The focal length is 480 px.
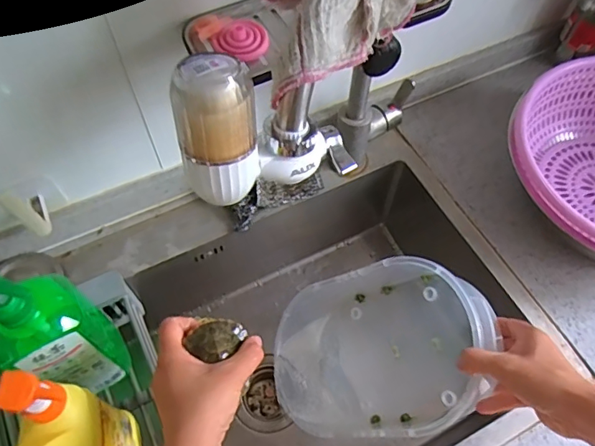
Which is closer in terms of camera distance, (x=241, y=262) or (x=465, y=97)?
(x=465, y=97)

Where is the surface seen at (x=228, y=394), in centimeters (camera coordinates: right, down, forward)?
(-5.7, 14.2, 40.1)

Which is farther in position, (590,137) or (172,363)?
(590,137)

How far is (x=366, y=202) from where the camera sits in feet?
2.94

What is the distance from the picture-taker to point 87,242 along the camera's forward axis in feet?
2.12

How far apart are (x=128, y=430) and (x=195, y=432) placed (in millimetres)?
214

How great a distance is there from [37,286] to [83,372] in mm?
119

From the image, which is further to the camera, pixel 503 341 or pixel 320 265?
pixel 320 265

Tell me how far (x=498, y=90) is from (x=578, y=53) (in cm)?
13.5

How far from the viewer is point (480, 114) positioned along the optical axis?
749 millimetres

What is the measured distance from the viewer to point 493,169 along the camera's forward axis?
2.272 feet

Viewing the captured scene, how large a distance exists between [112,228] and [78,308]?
0.535ft

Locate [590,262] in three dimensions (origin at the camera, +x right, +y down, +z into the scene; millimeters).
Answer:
(376, 51, 621)

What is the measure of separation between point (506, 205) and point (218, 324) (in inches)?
17.08

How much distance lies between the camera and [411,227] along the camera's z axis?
0.76m

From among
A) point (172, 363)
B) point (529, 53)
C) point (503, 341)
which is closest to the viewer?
point (172, 363)

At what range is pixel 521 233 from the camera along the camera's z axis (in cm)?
64.3

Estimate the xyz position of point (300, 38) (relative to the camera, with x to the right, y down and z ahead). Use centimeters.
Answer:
(0.2, -12.9, 33.8)

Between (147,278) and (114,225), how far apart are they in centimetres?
19.0

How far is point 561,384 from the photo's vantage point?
1.333 ft

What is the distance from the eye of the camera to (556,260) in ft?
2.05

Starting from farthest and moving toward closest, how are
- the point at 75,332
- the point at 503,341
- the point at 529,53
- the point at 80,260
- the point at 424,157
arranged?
the point at 529,53
the point at 424,157
the point at 80,260
the point at 503,341
the point at 75,332

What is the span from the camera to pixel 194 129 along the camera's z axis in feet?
1.08
